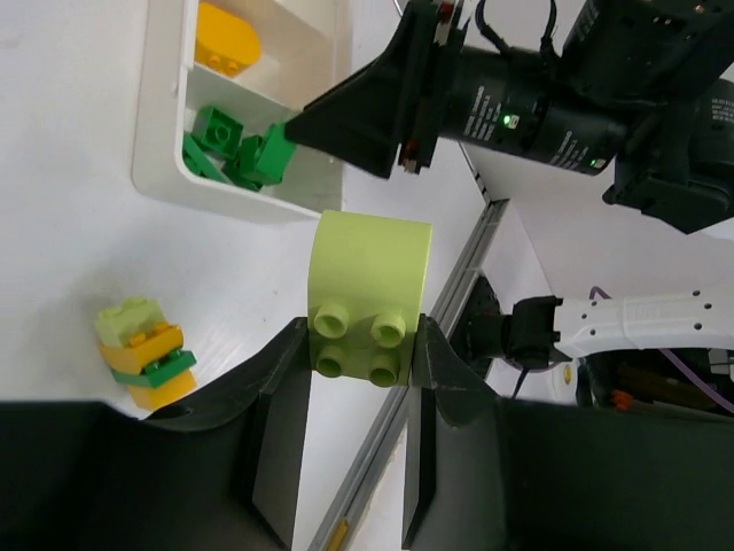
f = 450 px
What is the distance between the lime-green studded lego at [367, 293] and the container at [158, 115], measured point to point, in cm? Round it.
24 centimeters
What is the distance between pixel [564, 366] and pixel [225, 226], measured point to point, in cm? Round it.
81 centimeters
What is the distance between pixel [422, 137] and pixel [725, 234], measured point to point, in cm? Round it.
21 centimeters
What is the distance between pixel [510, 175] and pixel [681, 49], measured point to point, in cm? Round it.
58 centimeters
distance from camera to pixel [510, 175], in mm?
769 millimeters
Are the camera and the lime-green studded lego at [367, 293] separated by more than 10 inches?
no
